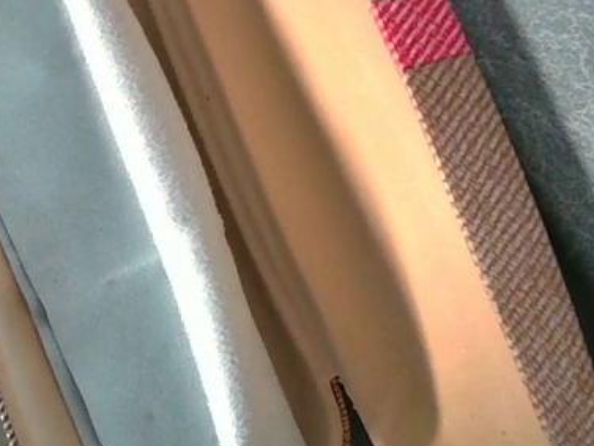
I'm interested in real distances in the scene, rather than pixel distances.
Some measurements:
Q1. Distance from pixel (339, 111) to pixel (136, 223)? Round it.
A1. That's roughly 5 centimeters.

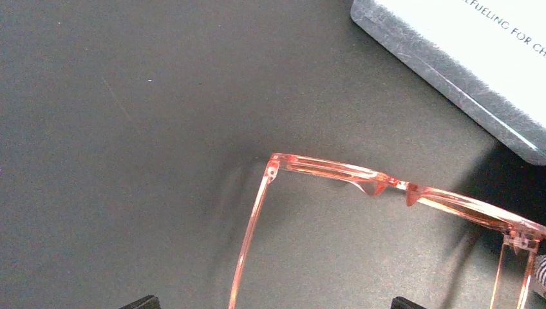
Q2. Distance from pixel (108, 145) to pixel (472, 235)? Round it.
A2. That's roughly 25 centimeters.

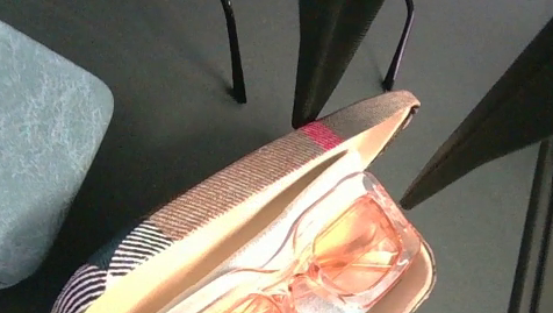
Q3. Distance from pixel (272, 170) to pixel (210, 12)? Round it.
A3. That's roughly 12 centimeters.

